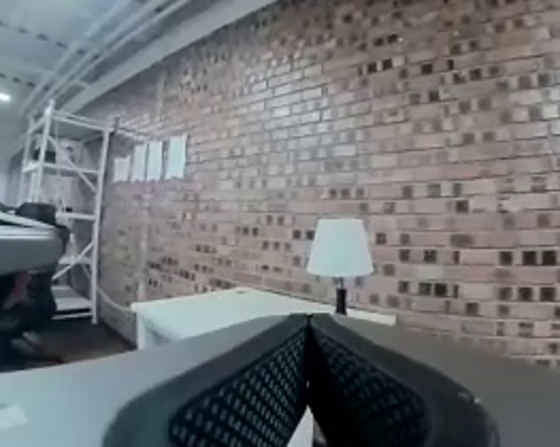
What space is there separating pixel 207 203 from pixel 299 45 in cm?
105.3

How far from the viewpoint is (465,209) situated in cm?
104.0

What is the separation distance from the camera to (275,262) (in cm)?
157.9

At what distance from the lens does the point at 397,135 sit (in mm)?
1195

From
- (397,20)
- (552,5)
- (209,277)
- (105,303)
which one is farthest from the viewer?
(105,303)

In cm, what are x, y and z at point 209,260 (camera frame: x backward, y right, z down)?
(-188.8, -40.8, 22.1)

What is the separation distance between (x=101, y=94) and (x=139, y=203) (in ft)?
6.030

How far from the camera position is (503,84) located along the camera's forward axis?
3.041ft

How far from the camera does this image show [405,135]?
1174 millimetres

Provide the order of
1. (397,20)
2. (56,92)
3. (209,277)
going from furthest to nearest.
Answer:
(56,92)
(209,277)
(397,20)

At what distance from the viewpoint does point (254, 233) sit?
5.485 ft

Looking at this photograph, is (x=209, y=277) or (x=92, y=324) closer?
(x=209, y=277)

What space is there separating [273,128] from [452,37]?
3.146ft

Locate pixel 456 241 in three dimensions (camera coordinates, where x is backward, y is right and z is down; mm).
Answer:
(-1061, 625, 82)

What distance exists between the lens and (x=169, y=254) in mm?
2169

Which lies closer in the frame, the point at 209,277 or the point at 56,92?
the point at 209,277

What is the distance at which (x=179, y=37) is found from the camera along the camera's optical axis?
7.526 feet

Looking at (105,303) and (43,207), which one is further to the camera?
(105,303)

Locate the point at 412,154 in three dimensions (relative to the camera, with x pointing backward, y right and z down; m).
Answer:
(-1.160, 0.513, -0.258)

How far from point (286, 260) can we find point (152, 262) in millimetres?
1227

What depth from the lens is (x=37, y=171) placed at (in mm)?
2554

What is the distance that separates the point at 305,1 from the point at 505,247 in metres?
1.574

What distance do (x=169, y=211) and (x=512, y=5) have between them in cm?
224.6
